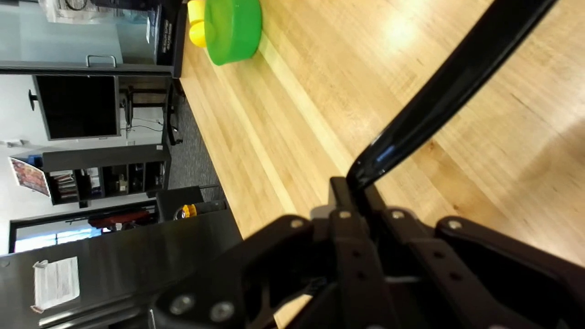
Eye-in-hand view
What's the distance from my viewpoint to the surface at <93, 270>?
About 217.7 cm from the camera.
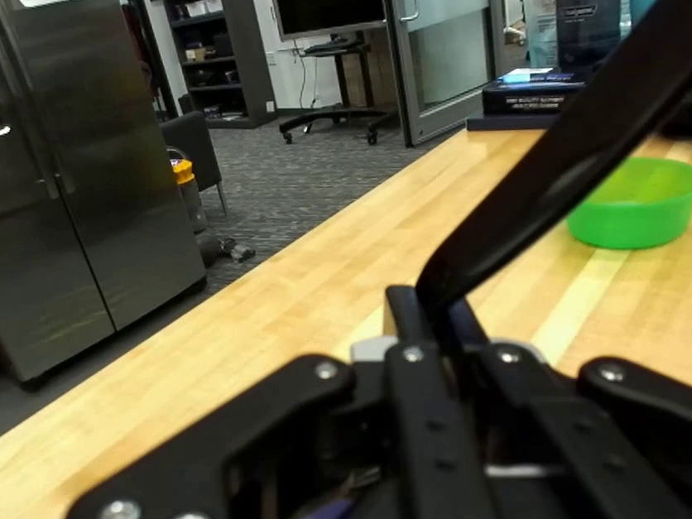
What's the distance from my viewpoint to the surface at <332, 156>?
About 455.9 cm from the camera.
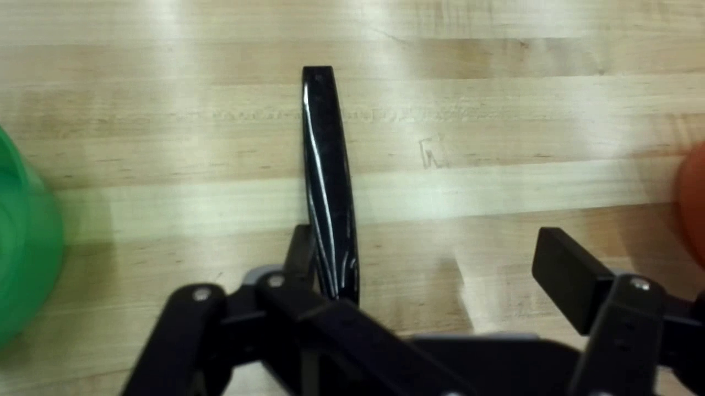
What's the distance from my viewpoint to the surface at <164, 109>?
About 20.8 cm from the camera.
